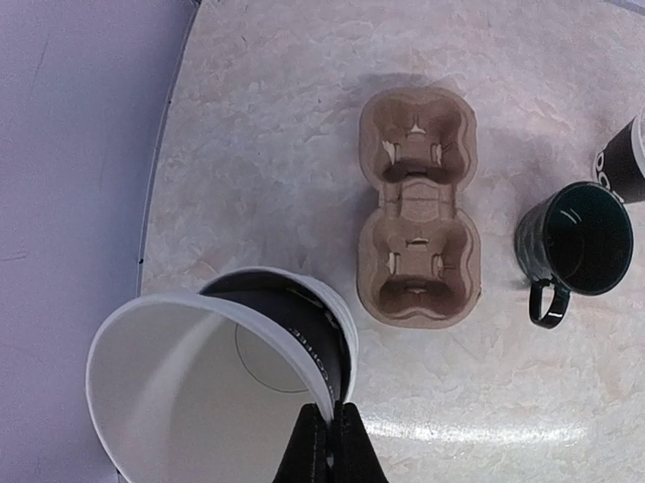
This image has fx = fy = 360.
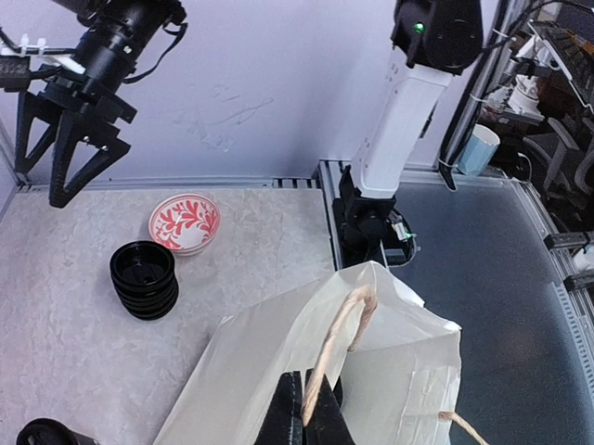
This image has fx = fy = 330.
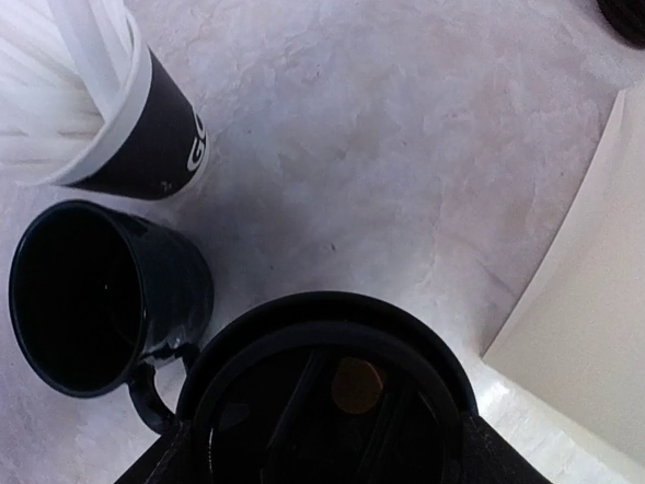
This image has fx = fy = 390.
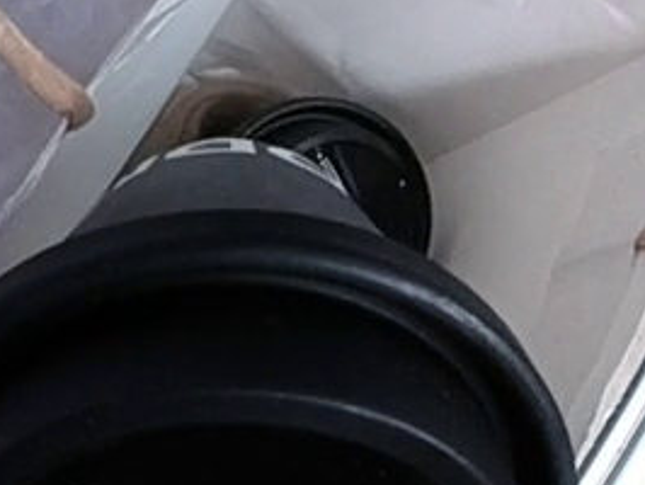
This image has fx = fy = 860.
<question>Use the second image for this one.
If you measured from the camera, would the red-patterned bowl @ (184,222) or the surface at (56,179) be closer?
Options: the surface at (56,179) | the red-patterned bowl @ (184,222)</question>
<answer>the surface at (56,179)</answer>
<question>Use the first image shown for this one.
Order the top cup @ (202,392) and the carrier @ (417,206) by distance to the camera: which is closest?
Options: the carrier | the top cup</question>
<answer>the top cup</answer>
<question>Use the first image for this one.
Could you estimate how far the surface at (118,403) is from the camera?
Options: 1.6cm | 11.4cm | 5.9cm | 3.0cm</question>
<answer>11.4cm</answer>
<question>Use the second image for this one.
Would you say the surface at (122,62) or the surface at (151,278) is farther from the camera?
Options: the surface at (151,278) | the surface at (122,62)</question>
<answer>the surface at (151,278)</answer>
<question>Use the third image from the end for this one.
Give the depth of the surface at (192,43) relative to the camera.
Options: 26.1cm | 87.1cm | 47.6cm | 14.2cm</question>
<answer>47.6cm</answer>
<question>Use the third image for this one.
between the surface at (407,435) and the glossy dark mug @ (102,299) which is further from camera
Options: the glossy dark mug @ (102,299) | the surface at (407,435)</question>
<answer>the glossy dark mug @ (102,299)</answer>
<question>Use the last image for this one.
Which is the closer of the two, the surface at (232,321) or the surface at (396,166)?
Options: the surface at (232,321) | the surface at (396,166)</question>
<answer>the surface at (232,321)</answer>
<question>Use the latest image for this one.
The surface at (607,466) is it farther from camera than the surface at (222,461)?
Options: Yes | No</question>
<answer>Yes</answer>
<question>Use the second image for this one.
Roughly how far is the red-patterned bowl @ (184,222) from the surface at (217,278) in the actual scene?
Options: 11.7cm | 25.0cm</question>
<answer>11.7cm</answer>
